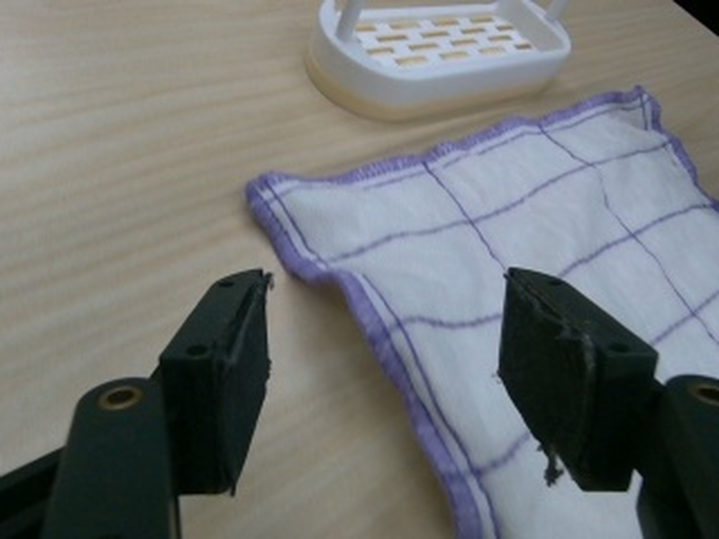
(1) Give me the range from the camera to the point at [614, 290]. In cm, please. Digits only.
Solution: 22.1
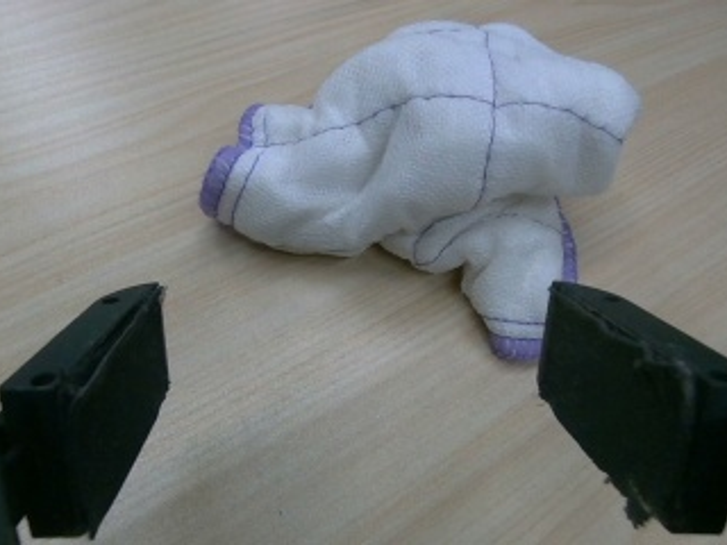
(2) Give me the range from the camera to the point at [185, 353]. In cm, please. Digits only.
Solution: 13.3
